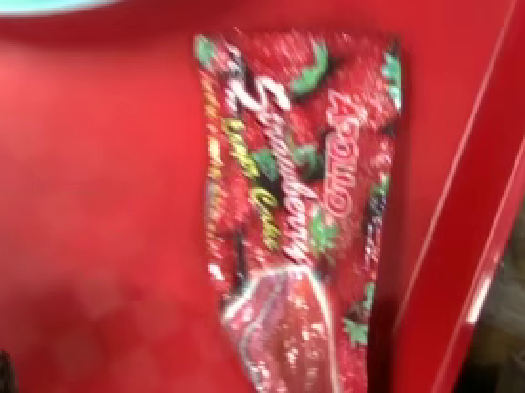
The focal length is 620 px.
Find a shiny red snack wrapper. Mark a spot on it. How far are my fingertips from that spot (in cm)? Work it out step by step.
Where the fingertips would meet: pixel (252, 381), depth ~ 9.5 cm
Shiny red snack wrapper: pixel (294, 252), depth ~ 17.3 cm
Forward = object depth - fingertip depth = 17.3 - 9.5 = 7.8 cm
Right of the fingertips ~ 1.2 cm
Down from the fingertips ~ -0.7 cm
Straight-line distance = sqrt(forward**2 + right**2 + down**2) = sqrt(7.8**2 + 1.2**2 + (-0.7)**2) = 7.9 cm
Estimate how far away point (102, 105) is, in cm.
17.8
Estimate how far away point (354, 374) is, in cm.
16.3
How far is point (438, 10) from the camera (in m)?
0.184
